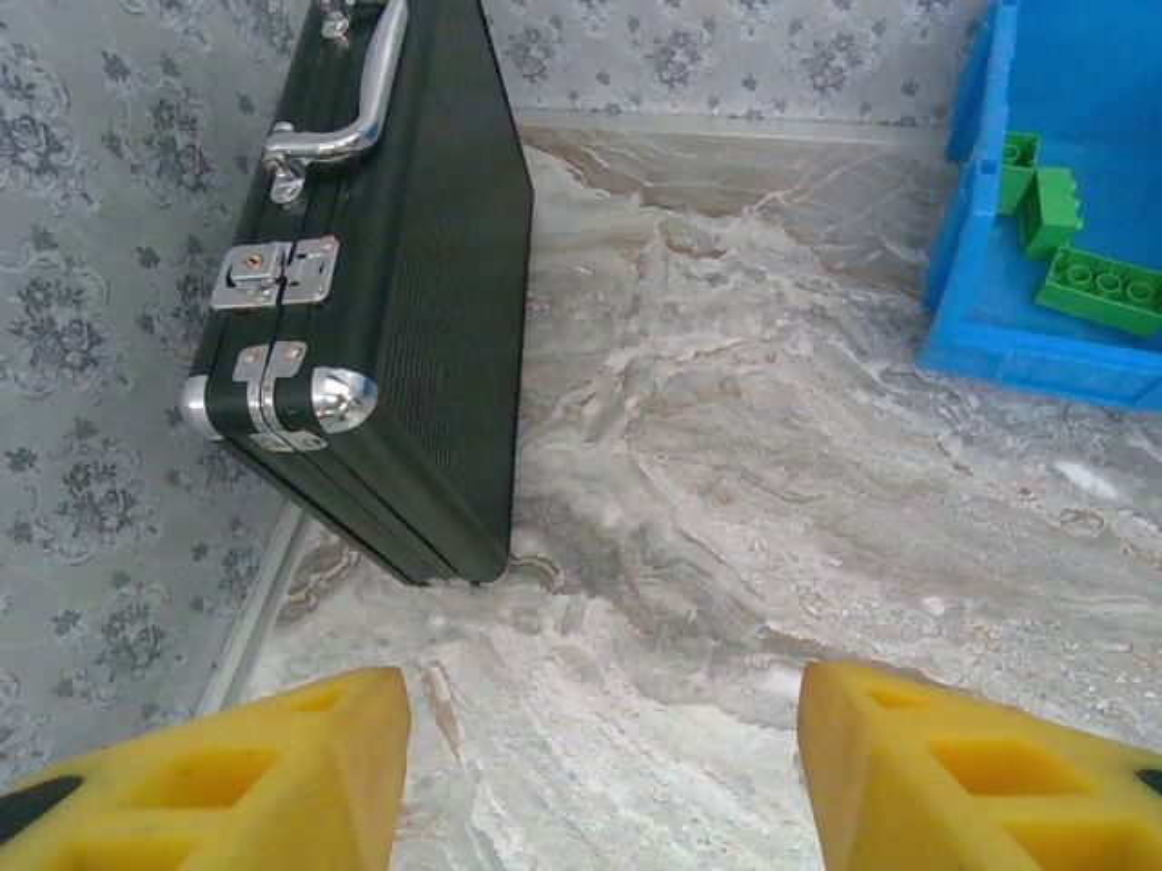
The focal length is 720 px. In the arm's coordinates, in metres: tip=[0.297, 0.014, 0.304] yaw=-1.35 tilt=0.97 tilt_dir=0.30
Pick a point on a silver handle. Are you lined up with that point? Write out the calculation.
Silver handle: pixel (376, 100)
Going straight down, the gripper lands at: (670, 805)
Gap right in the image ≈ -0.091 m
Gap up in the image ≈ 0.225 m
Image right, in the arm's axes = (cos(yaw), sin(yaw)) = (cos(-1.35), sin(-1.35)) = (0.219, -0.976)
Image up, in the arm's axes = (-sin(yaw), cos(yaw)) = (0.976, 0.219)
Move = gap right × image right + gap up × image up = -0.091 × (0.219, -0.976) + 0.225 × (0.976, 0.219) = (0.200, 0.138) m
Goal = tip + move = (0.297, 0.014) + (0.200, 0.138) = (0.497, 0.152) m
Length of the move = √(0.200² + 0.138²) = 0.243 m
Lined up (within 0.02 m)? 0.243 ≥ 0.02, so no
